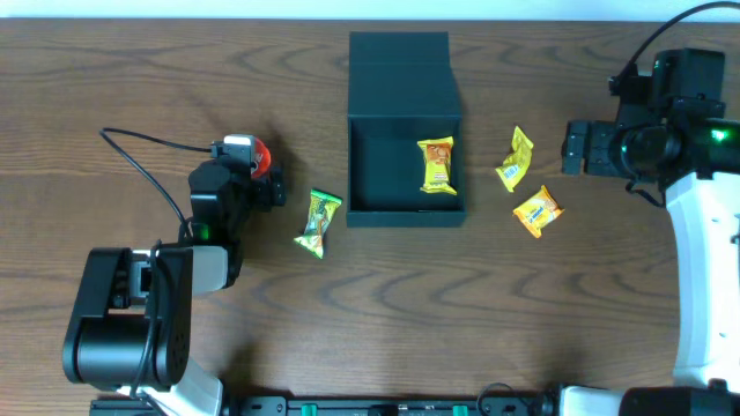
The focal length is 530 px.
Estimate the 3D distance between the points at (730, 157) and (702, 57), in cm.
11.6
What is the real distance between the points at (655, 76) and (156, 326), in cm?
54.6
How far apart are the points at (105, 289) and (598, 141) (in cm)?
56.0
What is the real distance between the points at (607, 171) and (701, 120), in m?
0.17
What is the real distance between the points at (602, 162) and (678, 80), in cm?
13.9
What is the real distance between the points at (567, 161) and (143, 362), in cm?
52.6
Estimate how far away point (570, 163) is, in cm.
66.5
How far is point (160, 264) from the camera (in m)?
0.49
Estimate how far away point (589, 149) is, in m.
0.64
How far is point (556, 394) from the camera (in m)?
0.69
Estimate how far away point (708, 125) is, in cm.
46.2
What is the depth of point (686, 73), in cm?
50.6
